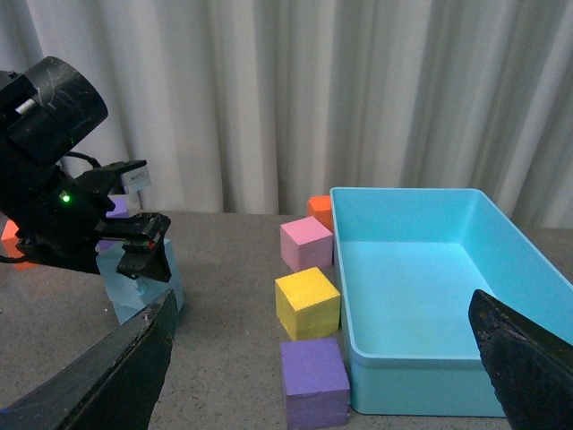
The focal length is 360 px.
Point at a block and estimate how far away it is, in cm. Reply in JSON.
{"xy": [315, 380], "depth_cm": 32.0}
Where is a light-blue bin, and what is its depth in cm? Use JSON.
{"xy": [416, 250], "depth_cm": 59.5}
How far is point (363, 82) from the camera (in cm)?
64.2
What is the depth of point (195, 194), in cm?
70.1
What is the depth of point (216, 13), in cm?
56.9
